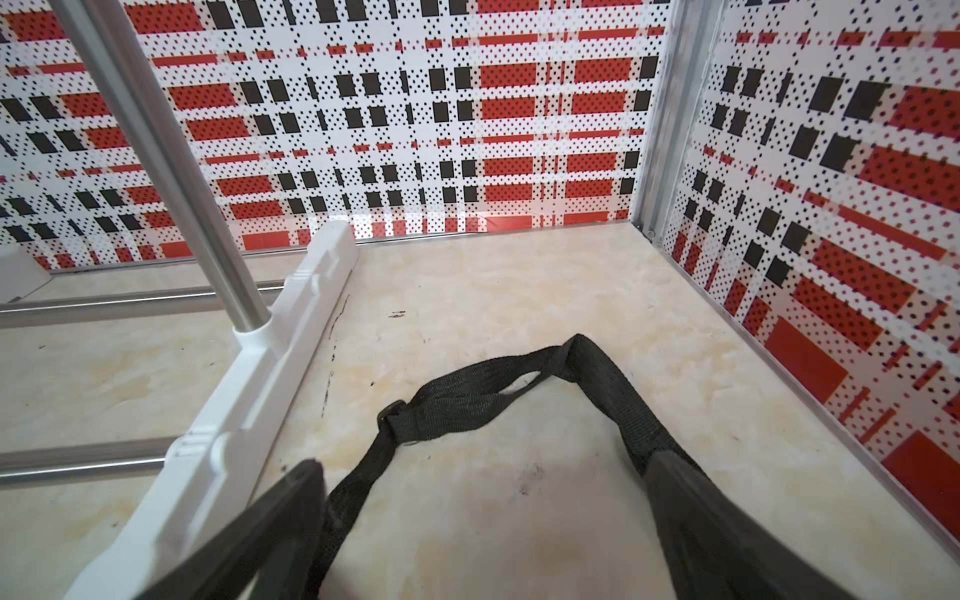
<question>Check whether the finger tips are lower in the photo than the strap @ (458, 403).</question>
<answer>Yes.</answer>
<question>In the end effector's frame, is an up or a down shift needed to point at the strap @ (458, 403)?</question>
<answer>Go down.</answer>
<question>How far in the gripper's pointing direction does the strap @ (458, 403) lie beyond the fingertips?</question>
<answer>About 0.112 m along the axis.</answer>
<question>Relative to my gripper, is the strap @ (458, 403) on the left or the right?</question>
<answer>Should be left.</answer>
